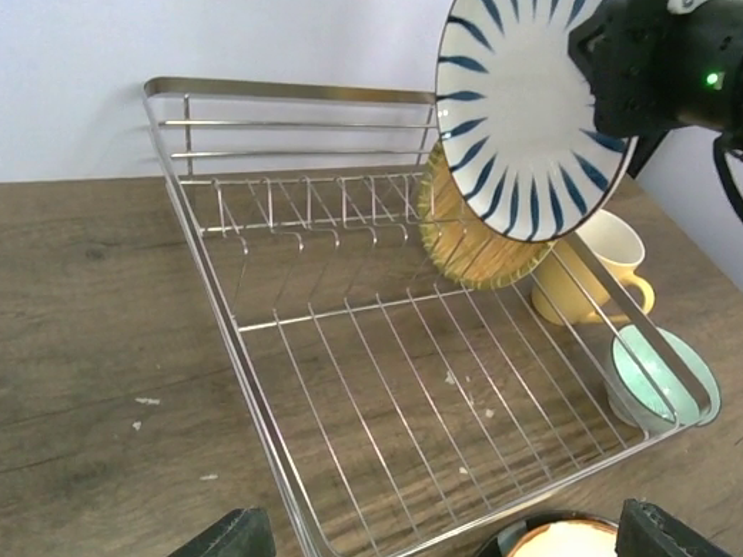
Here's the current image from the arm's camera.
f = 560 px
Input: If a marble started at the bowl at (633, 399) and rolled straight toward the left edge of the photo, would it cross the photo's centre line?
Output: yes
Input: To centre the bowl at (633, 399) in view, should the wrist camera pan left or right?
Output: right
